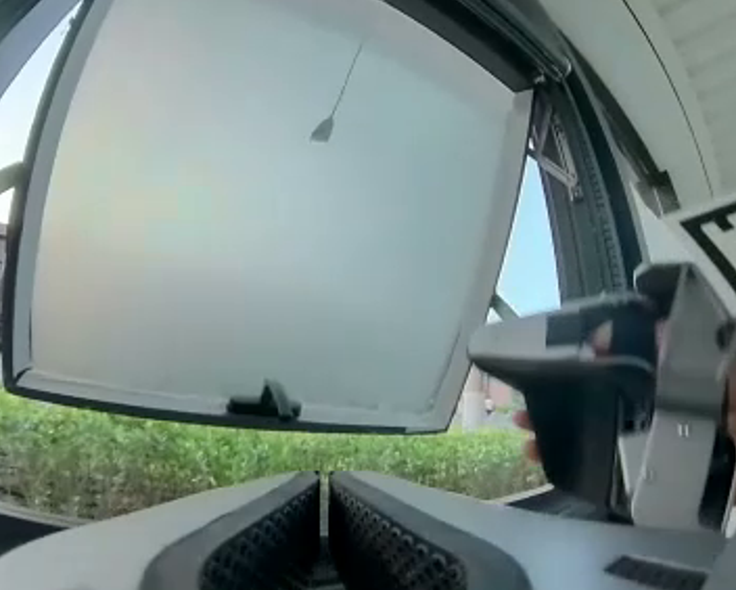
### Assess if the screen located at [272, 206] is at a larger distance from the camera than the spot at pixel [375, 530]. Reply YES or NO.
YES.

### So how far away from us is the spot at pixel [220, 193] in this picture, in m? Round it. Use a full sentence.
The distance from the camera to the spot at pixel [220, 193] is 0.41 m.

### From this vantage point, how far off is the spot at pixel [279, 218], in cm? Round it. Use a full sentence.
From where the picture was taken, the spot at pixel [279, 218] is about 45 cm away.

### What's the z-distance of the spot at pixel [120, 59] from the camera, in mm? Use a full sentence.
Looking through the camera, the spot at pixel [120, 59] is about 302 mm away.

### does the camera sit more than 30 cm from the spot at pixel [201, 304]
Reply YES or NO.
YES.

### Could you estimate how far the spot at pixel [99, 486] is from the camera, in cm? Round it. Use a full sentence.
The camera sees the spot at pixel [99, 486] at a depth of 71 cm.

